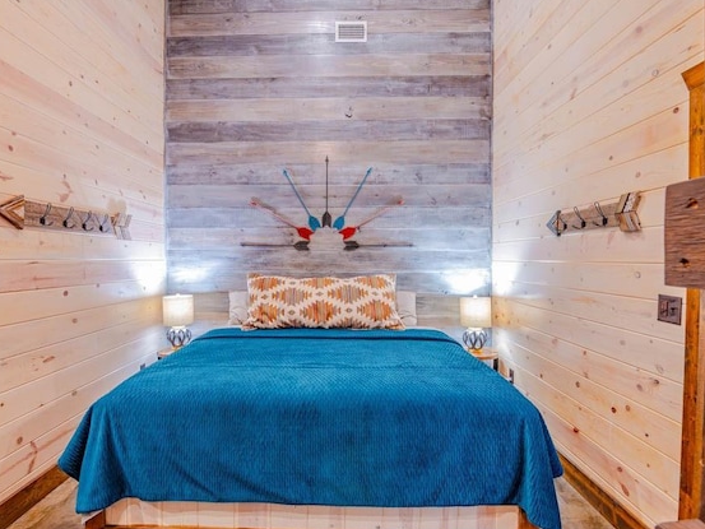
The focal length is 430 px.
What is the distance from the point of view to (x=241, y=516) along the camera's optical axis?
164 centimetres

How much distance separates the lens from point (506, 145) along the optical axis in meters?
3.14

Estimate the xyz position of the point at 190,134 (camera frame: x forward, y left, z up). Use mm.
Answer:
(3366, 1287, 1032)

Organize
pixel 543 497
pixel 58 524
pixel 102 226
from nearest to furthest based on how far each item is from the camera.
pixel 543 497 < pixel 58 524 < pixel 102 226

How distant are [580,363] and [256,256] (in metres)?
2.32

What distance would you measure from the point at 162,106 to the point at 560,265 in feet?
10.0

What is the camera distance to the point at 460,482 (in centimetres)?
156

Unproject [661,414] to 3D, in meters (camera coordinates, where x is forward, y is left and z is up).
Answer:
(1.67, -1.16, -0.57)

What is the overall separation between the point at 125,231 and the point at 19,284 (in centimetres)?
97

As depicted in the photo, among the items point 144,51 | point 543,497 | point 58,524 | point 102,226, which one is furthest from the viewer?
point 144,51

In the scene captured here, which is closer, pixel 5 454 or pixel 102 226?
pixel 5 454

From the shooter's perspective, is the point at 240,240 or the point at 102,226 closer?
the point at 102,226

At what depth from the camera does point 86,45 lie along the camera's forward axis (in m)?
2.36

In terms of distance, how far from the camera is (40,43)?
6.55ft

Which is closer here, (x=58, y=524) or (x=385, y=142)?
(x=58, y=524)

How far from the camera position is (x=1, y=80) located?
176 centimetres

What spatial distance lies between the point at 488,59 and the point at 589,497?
2987mm

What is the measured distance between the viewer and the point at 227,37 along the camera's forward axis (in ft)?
11.0

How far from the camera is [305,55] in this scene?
337 cm

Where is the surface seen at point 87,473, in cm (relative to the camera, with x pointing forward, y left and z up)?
(155, 98, -77)

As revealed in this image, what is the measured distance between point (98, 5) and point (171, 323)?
2060 mm

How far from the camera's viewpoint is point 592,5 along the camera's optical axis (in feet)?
6.94

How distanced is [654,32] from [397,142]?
1.87 metres
